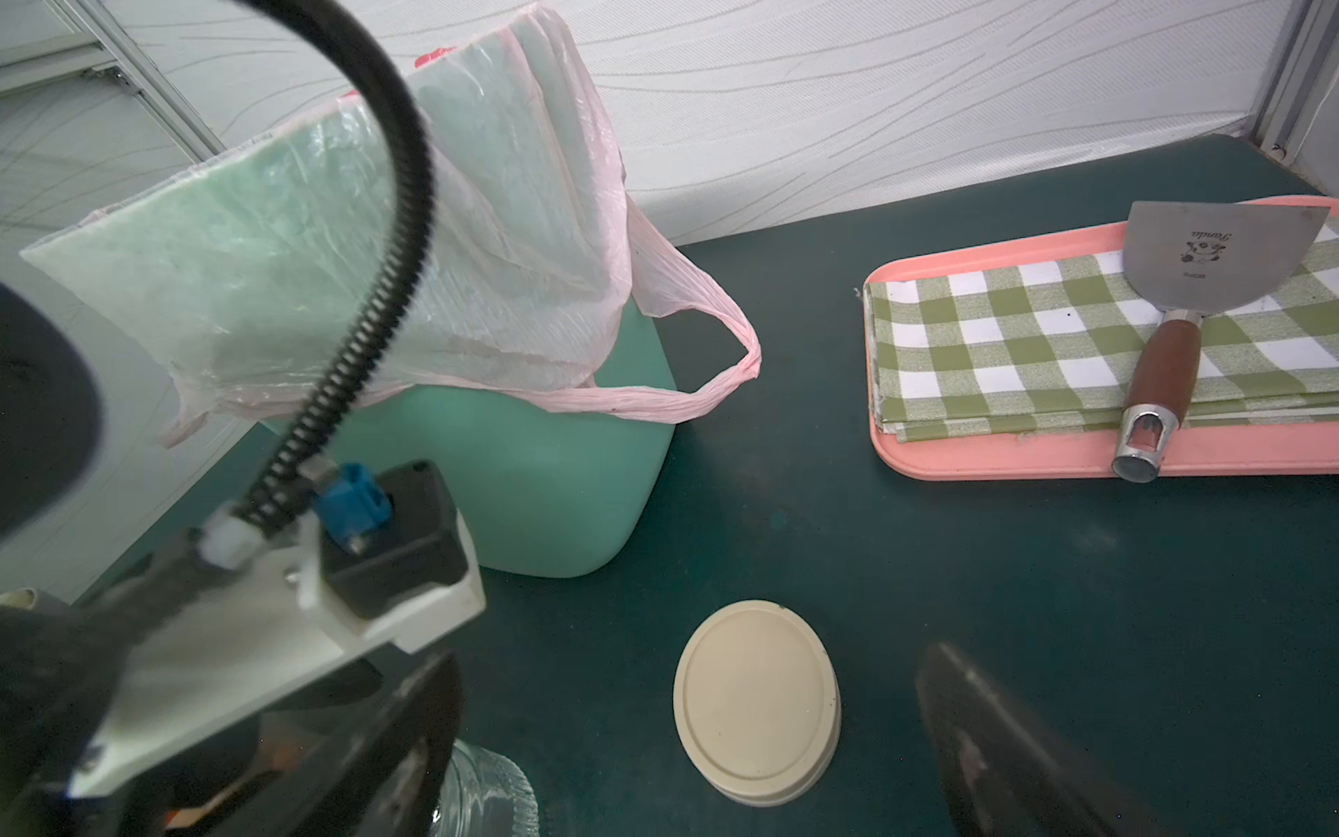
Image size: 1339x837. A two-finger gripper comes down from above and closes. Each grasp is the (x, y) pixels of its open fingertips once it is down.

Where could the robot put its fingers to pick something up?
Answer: [[683, 762], [826, 638]]

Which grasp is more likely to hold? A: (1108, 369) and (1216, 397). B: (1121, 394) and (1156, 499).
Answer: A

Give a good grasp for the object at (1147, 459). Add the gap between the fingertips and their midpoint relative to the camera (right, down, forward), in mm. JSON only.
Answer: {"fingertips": [[1101, 385], [1212, 412]], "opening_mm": 46, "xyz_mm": [259, -5, 260]}

